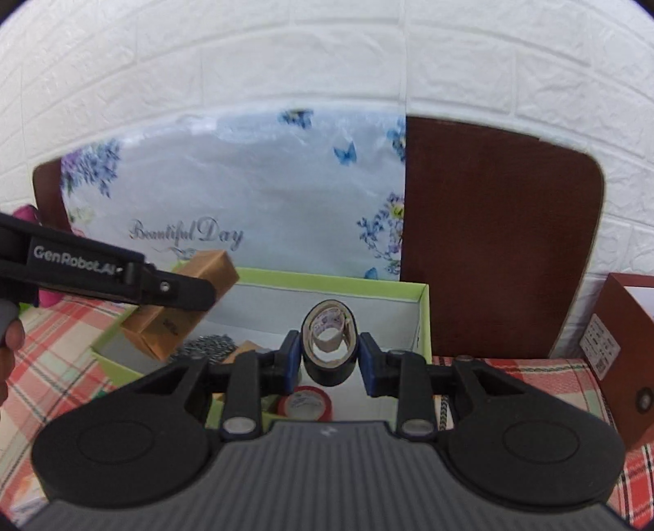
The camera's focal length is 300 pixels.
> Camera-to-surface at 462,89 range?
About 21.2 centimetres
> For this image, determine the depth of the surface at 73,248.
About 7.5 centimetres
> What's the distance to the surface at 363,65 from the camera position?
About 22.1 centimetres
> From the camera's viewpoint, is the surface at 133,186 closer in than the surface at 495,95? Reply YES or NO.
NO
> What's the camera depth reading for the surface at 486,41?
About 18.4 centimetres
